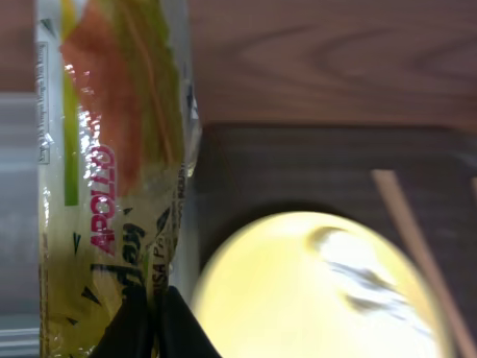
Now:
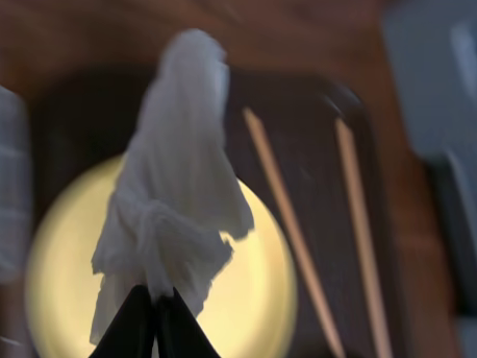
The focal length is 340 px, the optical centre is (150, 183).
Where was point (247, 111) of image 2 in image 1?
[380, 171]
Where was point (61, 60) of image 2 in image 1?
[204, 127]
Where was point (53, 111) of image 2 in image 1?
[199, 173]
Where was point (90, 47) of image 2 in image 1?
[228, 115]
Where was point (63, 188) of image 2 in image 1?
[210, 244]
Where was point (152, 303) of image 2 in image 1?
on the gripper
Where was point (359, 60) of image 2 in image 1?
out of view
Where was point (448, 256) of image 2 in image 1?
out of view
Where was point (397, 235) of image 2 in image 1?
out of view
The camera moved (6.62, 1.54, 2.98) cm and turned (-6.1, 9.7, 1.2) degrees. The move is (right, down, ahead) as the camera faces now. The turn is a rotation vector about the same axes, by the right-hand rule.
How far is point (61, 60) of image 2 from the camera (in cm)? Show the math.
Match in image 1: (204, 127)
Lens distortion: small
Without the rotation = (204, 127) rotated by (6.1, -9.7, -1.2) degrees = (145, 89)
Parallax in x = 145 - 61 = 84 px
Pixels from centre = 145 - 150 = -5 px
Depth = (focal length * move right - pixels from centre * move ahead) / parallax = (340 * 6.62 - (-5) * 2.98) / 84 = (2250.8 - (-14.9)) / 84 = 2265.7 / 84 = 27.0 cm
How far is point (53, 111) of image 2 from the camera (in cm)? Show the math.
Match in image 1: (199, 173)
Lens distortion: small
Without the rotation = (199, 173) rotated by (6.1, -9.7, -1.2) degrees = (141, 136)
Parallax in x = 141 - 53 = 88 px
Pixels from centre = 141 - 150 = -9 px
Depth = (focal length * move right - pixels from centre * move ahead) / parallax = (340 * 6.62 - (-9) * 2.98) / 88 = (2250.8 - (-26.82)) / 88 = 2277.62 / 88 = 25.9 cm
